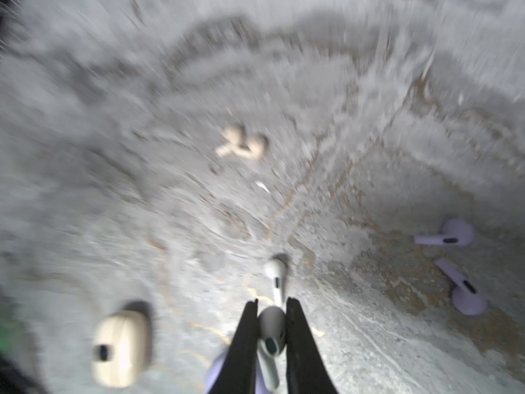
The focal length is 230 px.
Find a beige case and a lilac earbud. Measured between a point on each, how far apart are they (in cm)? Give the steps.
Beige case: at (120, 339), depth ≈ 19.1 cm
Lilac earbud: at (458, 233), depth ≈ 14.2 cm
Difference across the image ≈ 25.9 cm
Depth difference = 19.1 − 14.2 = 4.9 cm
Distance = √(difference across the image² + depth difference²) = √(25.9² + 4.9²) = 26.4 cm
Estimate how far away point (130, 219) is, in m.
0.24
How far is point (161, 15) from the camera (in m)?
0.28
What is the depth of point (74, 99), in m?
0.30
